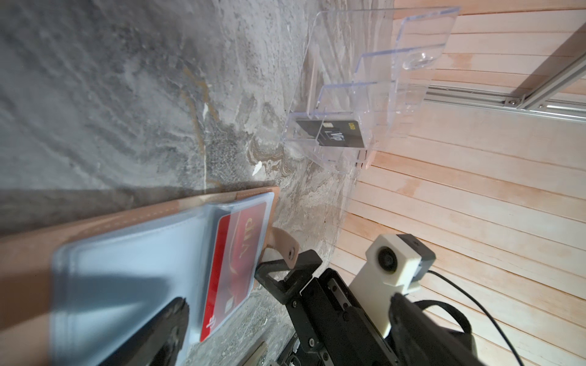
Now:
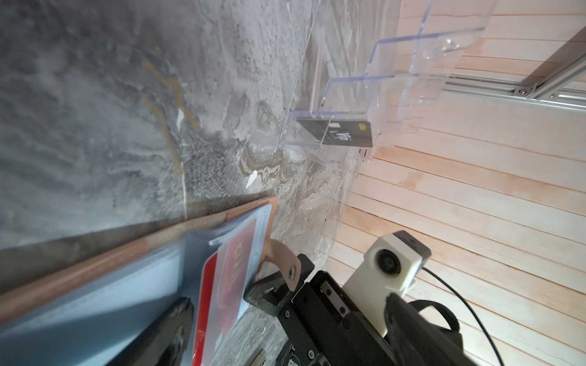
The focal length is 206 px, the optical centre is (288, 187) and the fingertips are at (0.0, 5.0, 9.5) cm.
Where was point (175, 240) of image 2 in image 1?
[197, 207]
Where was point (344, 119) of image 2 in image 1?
[335, 119]
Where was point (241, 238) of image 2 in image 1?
[251, 215]
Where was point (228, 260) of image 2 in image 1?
[239, 229]
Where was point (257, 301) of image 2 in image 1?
[265, 281]
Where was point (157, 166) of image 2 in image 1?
[187, 146]
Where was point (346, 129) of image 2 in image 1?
[339, 129]
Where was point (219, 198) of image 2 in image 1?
[231, 180]
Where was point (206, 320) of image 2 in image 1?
[217, 282]
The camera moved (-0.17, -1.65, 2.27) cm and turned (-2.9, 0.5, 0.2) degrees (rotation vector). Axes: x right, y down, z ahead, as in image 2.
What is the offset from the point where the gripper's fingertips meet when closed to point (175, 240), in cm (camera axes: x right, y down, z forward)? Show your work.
In image 1: (197, 207)
Lens distortion: small
Corrected for the turn = (197, 207) rotated by (2.9, -0.5, -0.2) degrees = (195, 197)
Parallax in y = 197 - 240 = -43 px
Pixels from centre = 197 - 187 = 10 px
Depth = (focal length * move down - pixels from centre * move ahead) / parallax = (206 * (-1.65) - 10 * 2.27) / (-43) = (-339.9 - 22.7) / (-43) = -362.6 / (-43) = 8.4 cm
Right of the camera: about -4.6 cm
Down from the camera: about 2.0 cm
From the fingertips = (right, down, depth) - fingertips = (-4.6, 2.0, 8.4) - (0.0, 5.0, 9.5) = (-4.6, -3.0, -1.1) cm
Between the fingers? no
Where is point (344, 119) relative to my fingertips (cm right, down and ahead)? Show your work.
In image 1: (335, 119)
Lens distortion: small
Corrected for the turn = (335, 119) rotated by (2.9, -0.5, -0.2) degrees = (334, 107)
Parallax in y = 107 - 119 = -12 px
Pixels from centre = 107 - 187 = -80 px
Depth = (focal length * move down - pixels from centre * move ahead) / parallax = (206 * (-1.65) - (-80) * 2.27) / (-12) = (-339.9 - (-181.6)) / (-12) = -158.3 / (-12) = 13.2 cm
Right of the camera: about 3.6 cm
Down from the camera: about -4.1 cm
From the fingertips = (right, down, depth) - fingertips = (3.6, -4.1, 13.2) - (0.0, 5.0, 9.5) = (3.6, -9.1, 3.7) cm
Between the fingers? no
